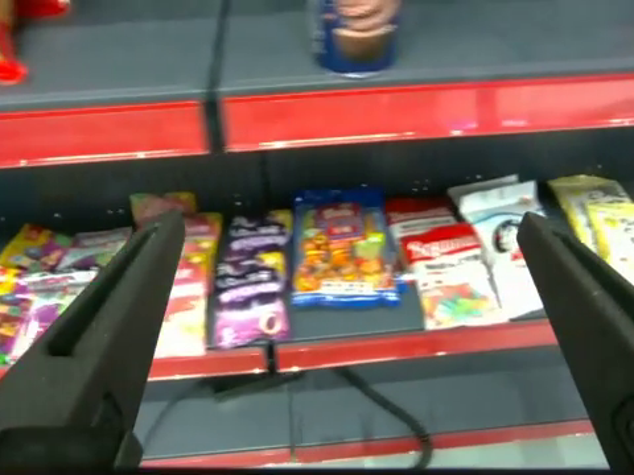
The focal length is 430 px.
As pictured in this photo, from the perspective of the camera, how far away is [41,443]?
62mm

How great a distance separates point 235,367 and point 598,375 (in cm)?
60.6

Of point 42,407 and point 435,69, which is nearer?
point 42,407

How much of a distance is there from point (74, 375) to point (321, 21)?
308mm

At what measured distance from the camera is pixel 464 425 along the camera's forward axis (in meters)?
0.940

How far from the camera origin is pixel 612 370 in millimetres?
85

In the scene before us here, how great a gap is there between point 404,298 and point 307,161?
284 millimetres

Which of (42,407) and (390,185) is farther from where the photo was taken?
(390,185)

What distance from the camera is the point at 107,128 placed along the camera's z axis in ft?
1.070

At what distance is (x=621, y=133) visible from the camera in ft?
2.508

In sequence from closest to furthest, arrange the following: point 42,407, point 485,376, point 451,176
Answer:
point 42,407 < point 451,176 < point 485,376

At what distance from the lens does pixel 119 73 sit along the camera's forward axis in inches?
13.77

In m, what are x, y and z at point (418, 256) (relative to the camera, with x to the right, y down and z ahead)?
(0.159, 0.031, 0.684)

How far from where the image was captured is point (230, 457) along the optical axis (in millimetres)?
912

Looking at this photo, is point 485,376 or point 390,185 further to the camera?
point 485,376

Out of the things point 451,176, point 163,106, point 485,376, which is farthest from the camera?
point 485,376

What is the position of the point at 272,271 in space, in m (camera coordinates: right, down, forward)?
(-0.071, 0.055, 0.701)

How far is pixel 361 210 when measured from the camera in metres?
0.753

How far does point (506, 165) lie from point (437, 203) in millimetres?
148

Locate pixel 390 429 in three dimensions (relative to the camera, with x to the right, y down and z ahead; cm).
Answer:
(16.0, 41.9, 93.5)

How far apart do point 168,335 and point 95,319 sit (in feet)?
1.951

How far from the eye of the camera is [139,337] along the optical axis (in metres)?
0.095
